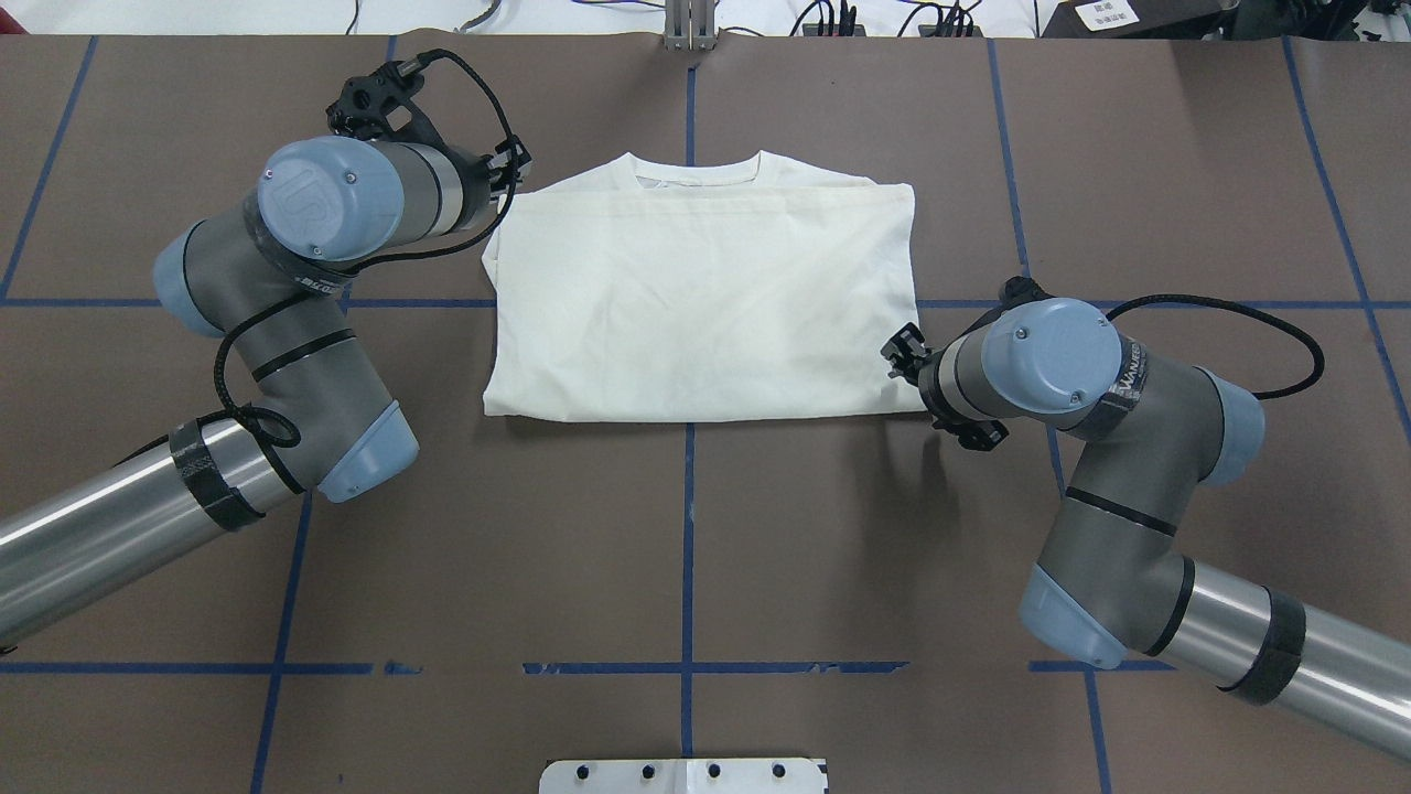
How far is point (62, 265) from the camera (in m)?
0.899
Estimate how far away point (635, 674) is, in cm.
75.9
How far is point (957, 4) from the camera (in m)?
1.145
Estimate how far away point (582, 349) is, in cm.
85.0
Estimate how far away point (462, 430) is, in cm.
84.7
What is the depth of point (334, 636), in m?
0.765
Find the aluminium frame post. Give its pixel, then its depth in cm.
(689, 24), 99.3 cm
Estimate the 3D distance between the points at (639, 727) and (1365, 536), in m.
0.784
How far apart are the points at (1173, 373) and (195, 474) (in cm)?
66.3
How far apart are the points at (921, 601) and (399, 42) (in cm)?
95.9
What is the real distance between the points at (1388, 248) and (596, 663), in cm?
105.1
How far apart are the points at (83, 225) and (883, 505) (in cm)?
99.9
